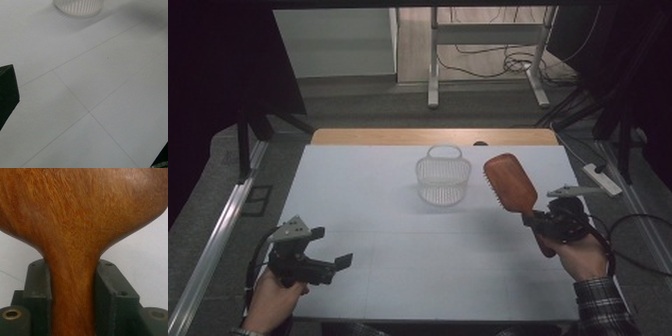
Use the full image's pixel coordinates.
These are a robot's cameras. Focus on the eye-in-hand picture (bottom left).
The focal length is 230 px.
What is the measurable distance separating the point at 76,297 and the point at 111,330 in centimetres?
1.7

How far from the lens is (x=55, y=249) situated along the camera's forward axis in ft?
0.277

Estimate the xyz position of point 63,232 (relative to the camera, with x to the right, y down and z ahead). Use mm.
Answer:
(-8, -7, 84)

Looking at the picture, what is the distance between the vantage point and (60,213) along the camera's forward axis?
0.082m

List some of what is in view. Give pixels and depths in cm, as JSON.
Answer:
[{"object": "hairbrush", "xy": [79, 203], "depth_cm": 8.3}]

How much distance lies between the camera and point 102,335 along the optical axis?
8.0cm

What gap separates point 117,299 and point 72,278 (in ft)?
0.064

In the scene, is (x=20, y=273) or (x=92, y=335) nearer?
(x=92, y=335)

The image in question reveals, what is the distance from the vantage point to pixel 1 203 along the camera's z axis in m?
0.082

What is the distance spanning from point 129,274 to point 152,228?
0.060 meters

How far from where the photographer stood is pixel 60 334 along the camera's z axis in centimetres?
8.1

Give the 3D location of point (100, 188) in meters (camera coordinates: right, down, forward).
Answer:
(0.005, -0.022, 0.084)

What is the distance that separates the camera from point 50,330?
0.074 m

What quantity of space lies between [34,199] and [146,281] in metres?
0.166

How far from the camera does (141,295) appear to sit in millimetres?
215

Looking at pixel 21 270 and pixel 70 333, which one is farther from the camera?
pixel 21 270

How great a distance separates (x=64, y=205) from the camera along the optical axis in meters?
0.082
